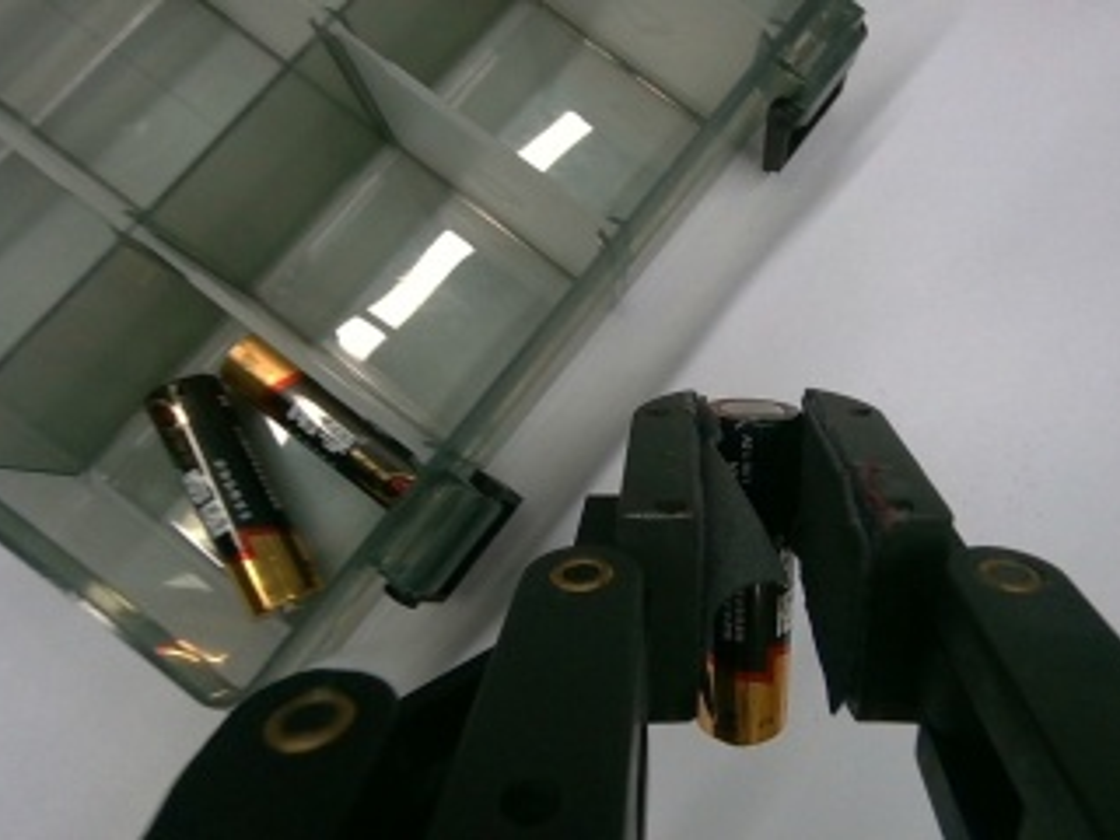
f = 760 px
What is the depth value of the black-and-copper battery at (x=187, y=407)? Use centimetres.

14.5 cm

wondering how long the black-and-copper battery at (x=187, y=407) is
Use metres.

0.049 m

